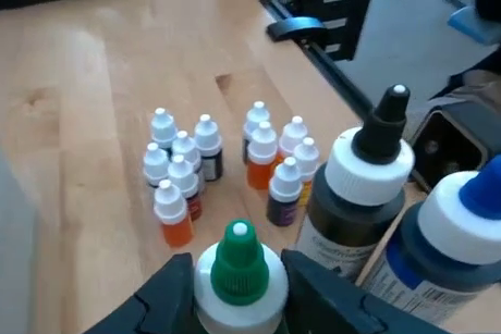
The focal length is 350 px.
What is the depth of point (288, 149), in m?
0.215
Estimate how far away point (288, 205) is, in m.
0.202
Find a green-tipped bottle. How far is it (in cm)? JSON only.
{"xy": [240, 281], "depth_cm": 8.3}
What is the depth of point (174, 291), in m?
0.078
